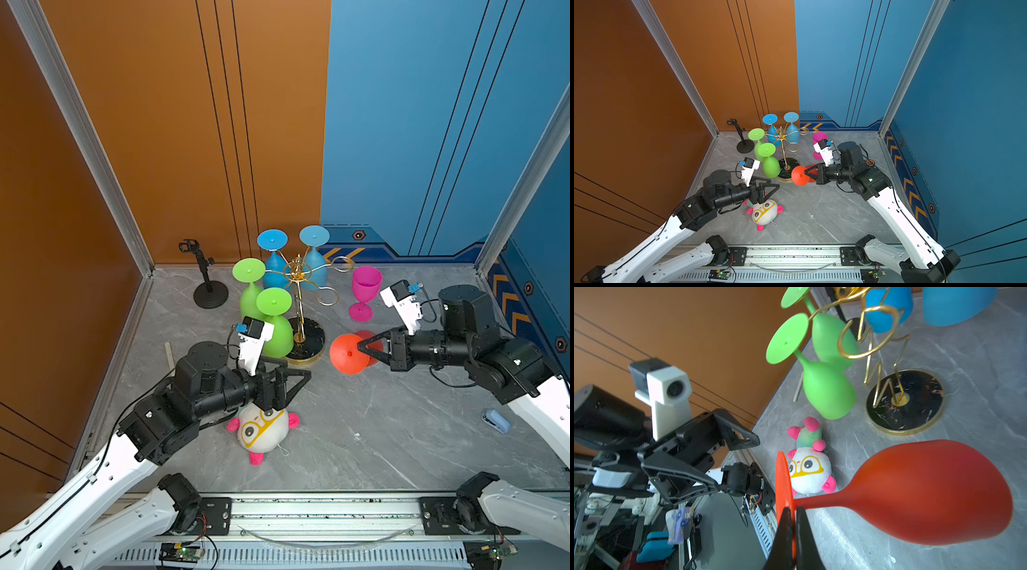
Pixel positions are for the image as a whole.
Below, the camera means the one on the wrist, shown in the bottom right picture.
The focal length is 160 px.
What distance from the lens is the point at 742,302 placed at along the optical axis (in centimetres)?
59.8

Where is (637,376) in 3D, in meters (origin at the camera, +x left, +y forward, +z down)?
(0.158, 0.158, -0.045)

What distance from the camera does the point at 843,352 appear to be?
0.478 ft

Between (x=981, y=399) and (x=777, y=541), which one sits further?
(x=981, y=399)

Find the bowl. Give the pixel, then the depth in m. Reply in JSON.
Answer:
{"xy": [929, 492], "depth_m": 0.107}

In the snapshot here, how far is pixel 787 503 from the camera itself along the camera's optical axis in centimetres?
9.6

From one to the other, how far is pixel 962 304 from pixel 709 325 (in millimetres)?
670

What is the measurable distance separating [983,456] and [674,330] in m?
0.749

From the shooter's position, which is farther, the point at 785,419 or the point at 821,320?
the point at 785,419

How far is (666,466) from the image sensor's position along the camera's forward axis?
0.166 metres

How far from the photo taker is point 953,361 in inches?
13.92

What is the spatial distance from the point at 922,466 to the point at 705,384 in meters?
0.713

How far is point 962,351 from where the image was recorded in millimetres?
351

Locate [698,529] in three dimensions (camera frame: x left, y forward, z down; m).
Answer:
(0.426, 0.700, 0.436)

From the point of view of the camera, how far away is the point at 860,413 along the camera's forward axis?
44.7 cm

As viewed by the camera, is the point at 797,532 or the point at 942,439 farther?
the point at 942,439

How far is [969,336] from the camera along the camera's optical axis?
35.3cm

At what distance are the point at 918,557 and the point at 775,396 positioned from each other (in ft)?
2.156
